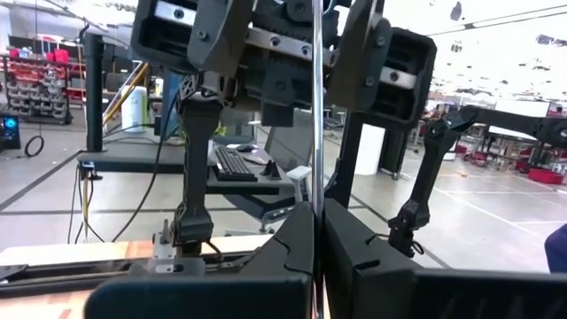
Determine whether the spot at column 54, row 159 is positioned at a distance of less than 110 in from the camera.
No
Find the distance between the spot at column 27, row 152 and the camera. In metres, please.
3.880 m.
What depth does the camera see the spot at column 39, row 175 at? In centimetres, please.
I'd estimate 328.0 cm.
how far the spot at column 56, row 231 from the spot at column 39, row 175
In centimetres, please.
Best guess: 148.7 cm.
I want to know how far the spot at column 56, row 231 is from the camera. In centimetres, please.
Around 227.0 cm.
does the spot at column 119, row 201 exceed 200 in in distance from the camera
No
